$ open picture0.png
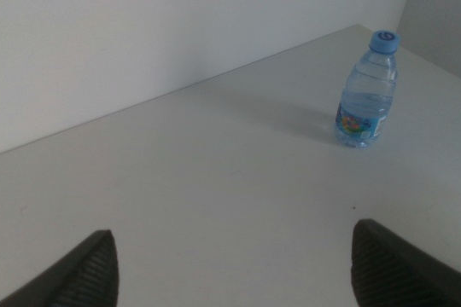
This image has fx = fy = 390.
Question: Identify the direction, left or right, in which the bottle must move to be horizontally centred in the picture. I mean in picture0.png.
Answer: left

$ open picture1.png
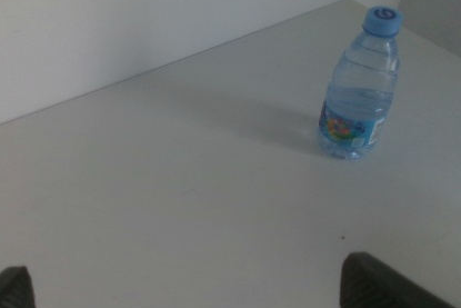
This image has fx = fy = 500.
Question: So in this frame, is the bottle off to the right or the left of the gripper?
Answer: right

